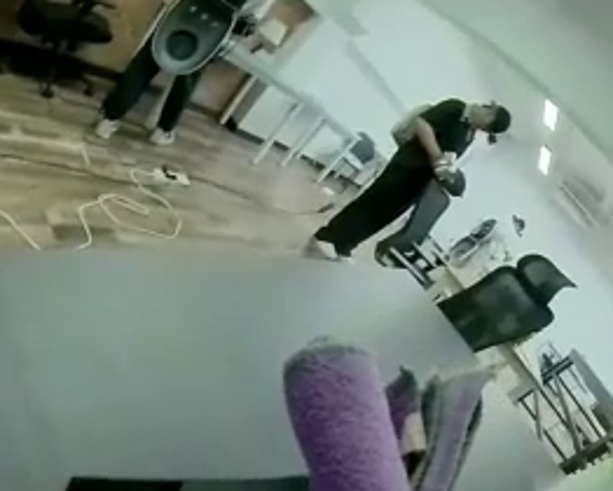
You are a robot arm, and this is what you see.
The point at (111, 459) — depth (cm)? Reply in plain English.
The point at (111, 459) has a depth from the camera of 18.3 centimeters.
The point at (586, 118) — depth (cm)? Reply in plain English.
The point at (586, 118) has a depth from the camera of 223.2 centimeters.
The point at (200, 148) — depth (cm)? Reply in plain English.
The point at (200, 148) has a depth from the camera of 342.2 centimeters.
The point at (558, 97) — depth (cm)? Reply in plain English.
The point at (558, 97) has a depth from the camera of 235.7 centimeters.
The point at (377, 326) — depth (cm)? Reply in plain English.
The point at (377, 326) has a depth from the camera of 59.2 centimeters.
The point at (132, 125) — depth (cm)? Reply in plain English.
The point at (132, 125) has a depth from the camera of 293.1 centimeters.
